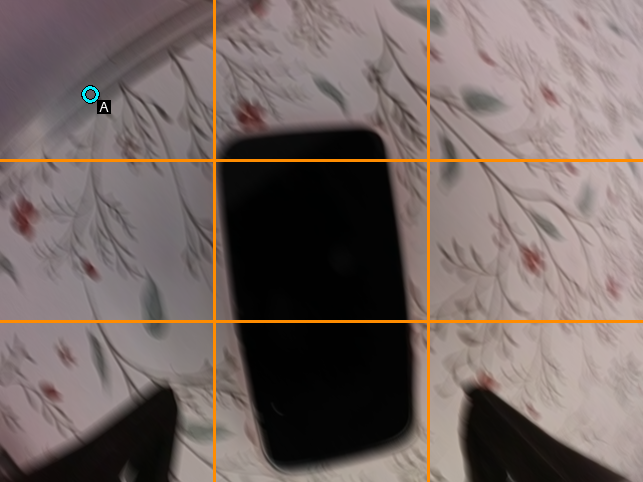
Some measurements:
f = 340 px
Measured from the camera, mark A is 13.2cm away.
